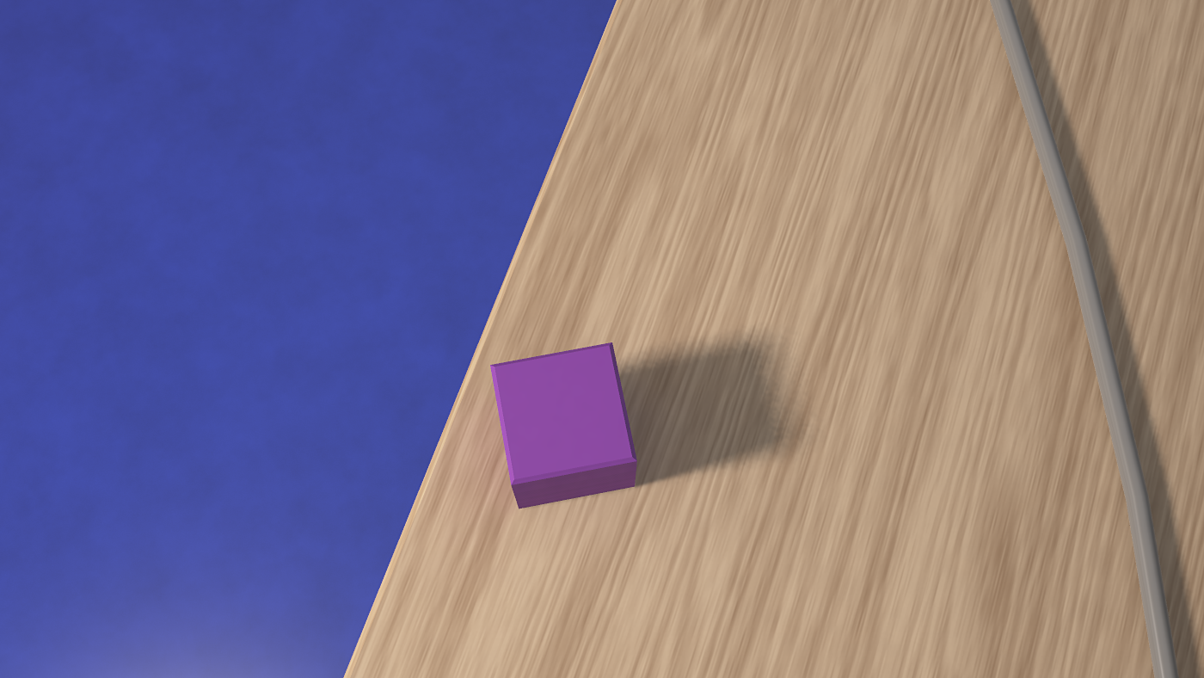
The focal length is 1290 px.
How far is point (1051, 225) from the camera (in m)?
0.358
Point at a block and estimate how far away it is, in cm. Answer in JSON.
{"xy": [564, 425], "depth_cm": 30.9}
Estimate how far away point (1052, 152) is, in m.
0.359
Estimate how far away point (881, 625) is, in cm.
32.3
